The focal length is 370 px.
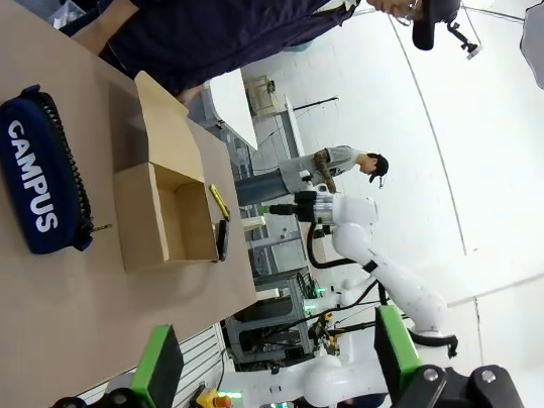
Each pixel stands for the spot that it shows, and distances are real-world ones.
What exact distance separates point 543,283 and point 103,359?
4.53 m

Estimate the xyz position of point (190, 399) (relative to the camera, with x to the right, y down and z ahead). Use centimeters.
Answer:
(-22.7, 54.0, 90.0)

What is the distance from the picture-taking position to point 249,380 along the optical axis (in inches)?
40.94

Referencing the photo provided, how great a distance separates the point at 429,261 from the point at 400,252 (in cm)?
36.1

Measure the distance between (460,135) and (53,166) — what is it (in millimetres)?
4394

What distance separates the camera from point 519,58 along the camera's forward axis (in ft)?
12.05

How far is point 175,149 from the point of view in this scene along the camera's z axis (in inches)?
29.07

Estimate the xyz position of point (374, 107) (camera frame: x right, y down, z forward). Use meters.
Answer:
(1.256, -1.185, 4.268)

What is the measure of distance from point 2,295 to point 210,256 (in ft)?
1.66

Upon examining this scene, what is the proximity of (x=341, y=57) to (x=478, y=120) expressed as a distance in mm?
1913

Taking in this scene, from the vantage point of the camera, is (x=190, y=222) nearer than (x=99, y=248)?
No

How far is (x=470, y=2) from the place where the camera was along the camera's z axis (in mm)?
3740

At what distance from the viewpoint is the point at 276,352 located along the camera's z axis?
2637 millimetres

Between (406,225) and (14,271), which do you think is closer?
(14,271)

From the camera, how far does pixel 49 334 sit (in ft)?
1.31

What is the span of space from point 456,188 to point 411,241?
2.720 ft

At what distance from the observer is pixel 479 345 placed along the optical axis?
11.712ft

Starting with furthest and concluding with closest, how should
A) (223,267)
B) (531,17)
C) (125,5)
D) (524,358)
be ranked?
(524,358)
(531,17)
(223,267)
(125,5)

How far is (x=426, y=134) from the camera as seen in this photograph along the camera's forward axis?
13.292ft

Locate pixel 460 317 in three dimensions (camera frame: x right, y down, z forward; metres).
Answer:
(2.177, 1.287, 3.692)

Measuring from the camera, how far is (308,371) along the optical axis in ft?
3.27

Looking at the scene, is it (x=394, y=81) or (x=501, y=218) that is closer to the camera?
(x=501, y=218)

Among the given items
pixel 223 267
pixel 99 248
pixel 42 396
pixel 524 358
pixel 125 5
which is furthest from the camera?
pixel 524 358
